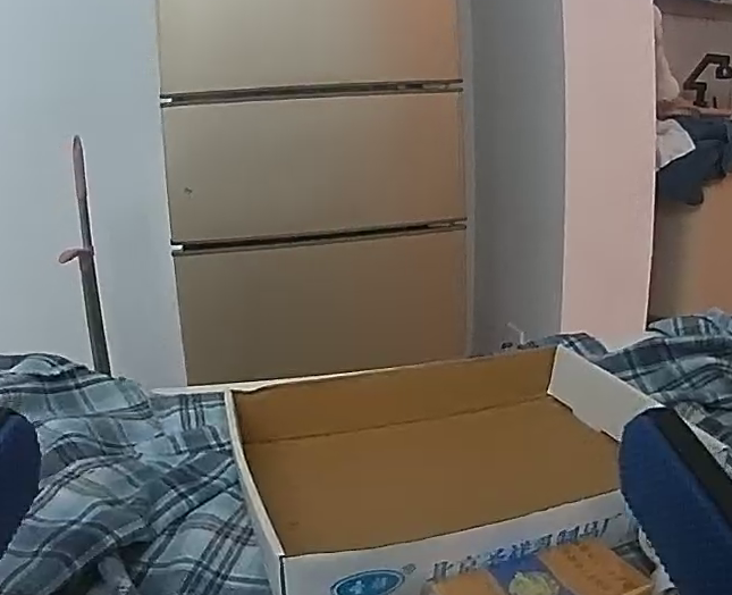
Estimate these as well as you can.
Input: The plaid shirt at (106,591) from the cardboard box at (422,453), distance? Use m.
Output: Roughly 0.22 m.
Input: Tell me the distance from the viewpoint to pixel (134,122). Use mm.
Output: Roughly 1551 mm.
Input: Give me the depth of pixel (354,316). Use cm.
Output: Roughly 126 cm.
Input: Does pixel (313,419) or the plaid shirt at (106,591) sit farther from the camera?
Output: Pixel (313,419).
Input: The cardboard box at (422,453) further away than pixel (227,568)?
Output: Yes.
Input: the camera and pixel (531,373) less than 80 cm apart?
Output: Yes.
